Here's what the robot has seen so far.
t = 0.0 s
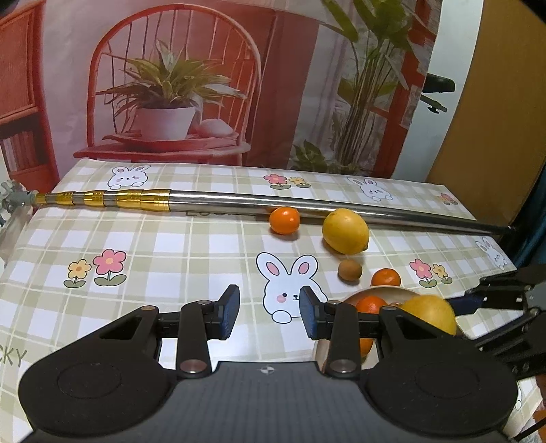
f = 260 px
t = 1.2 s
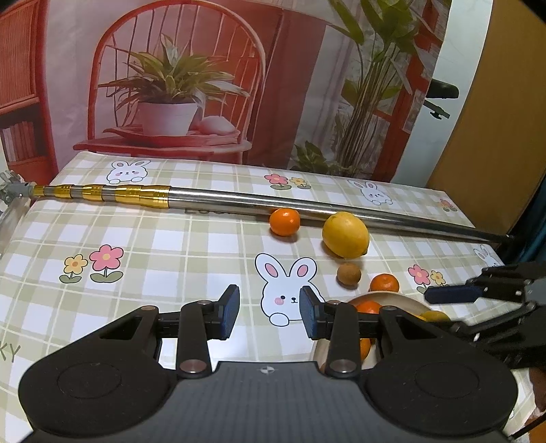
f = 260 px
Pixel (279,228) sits 29.4 centimetres from the camera.
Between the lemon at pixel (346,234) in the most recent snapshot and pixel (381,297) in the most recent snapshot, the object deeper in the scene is the lemon at pixel (346,234) in the most recent snapshot.
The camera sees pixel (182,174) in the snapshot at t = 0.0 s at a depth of 38.6 centimetres.
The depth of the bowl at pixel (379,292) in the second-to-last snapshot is 23.4 centimetres.
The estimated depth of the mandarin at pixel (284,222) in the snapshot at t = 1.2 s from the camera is 29.3 centimetres.
